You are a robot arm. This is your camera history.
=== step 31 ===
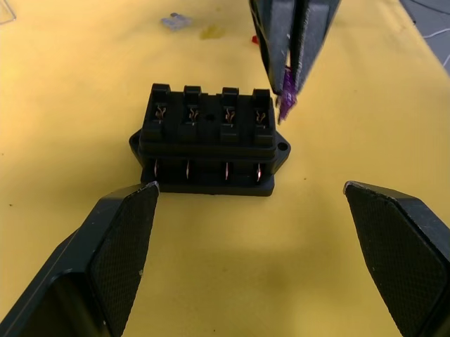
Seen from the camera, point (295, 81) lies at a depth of 100 mm.
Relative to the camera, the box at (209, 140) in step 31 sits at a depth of 118 mm.
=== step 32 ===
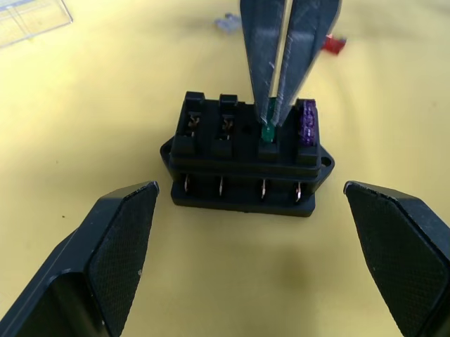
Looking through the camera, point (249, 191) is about 120 mm away.
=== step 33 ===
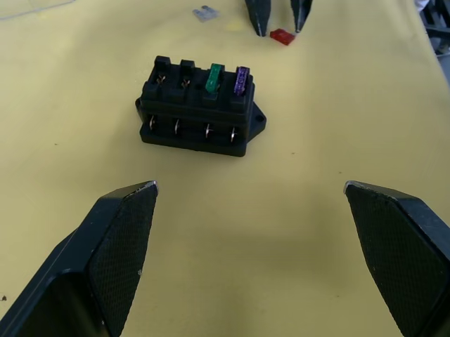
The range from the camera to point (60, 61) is 198 mm.
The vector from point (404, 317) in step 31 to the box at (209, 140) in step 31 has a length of 86 mm.
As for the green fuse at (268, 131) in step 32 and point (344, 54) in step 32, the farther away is point (344, 54) in step 32.
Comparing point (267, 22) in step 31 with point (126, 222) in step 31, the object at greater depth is point (267, 22) in step 31.
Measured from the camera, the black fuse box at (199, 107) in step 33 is 146 mm away.
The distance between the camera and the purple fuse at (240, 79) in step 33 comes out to 146 mm.
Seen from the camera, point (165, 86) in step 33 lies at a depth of 153 mm.
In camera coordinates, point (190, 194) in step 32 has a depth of 120 mm.
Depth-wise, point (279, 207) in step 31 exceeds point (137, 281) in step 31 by 50 mm.
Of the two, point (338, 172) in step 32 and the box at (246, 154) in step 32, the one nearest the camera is the box at (246, 154) in step 32.
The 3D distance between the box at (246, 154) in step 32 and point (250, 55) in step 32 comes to 36 mm.
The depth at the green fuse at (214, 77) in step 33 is 147 mm.
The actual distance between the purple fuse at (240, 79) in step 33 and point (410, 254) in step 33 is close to 111 mm.
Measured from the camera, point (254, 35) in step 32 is 93 mm away.
